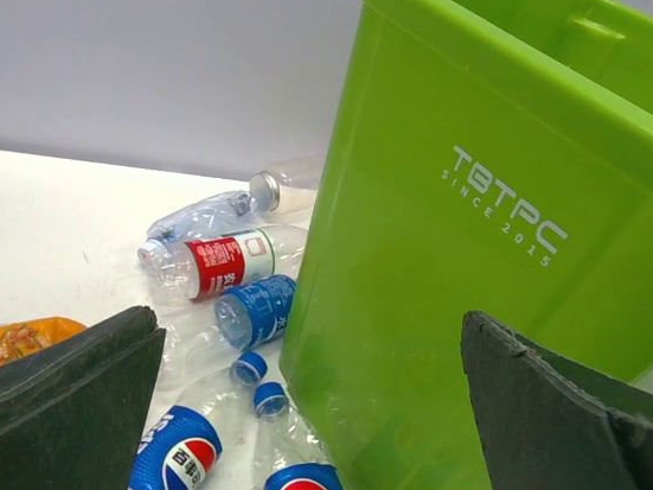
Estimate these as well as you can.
<question>Are the gripper and the bin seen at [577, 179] aligned to within 5 cm? (Y/N)</question>
<answer>N</answer>
<question>what's the side-to-side gap from the fingers to the bottle seen at [295, 472]
Measure in cm. A rough figure will do.</question>
<answer>2 cm left</answer>
<question>Along the approach vector, what's the offset from the TCP to the bottle seen at [295, 472], in cm? A rough figure will do.</question>
<answer>approximately 4 cm</answer>
